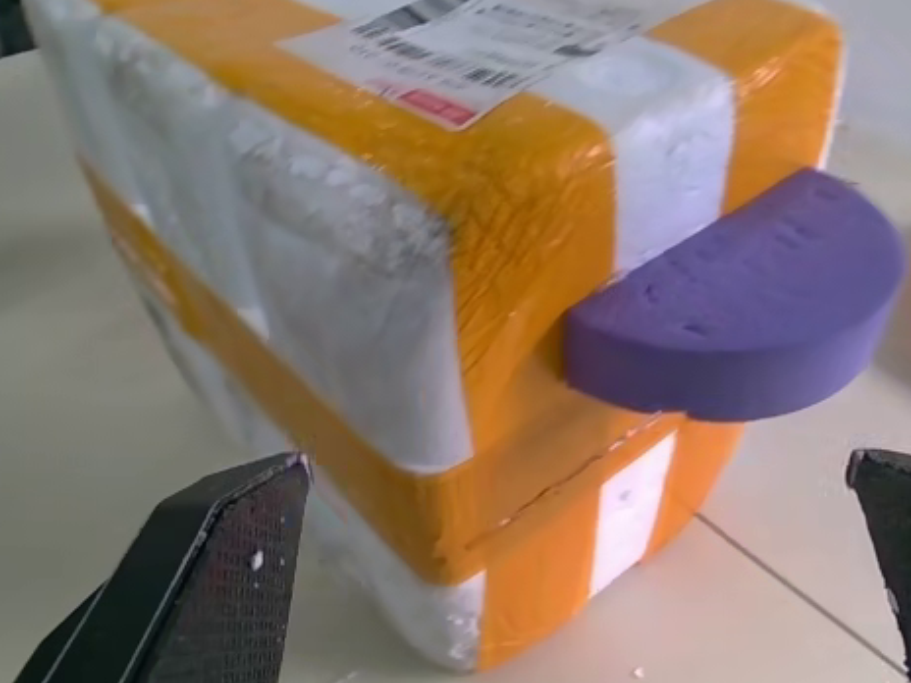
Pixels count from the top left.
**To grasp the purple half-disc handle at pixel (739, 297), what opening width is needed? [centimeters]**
About 4.7 cm

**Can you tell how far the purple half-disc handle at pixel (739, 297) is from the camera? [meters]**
About 0.170 m

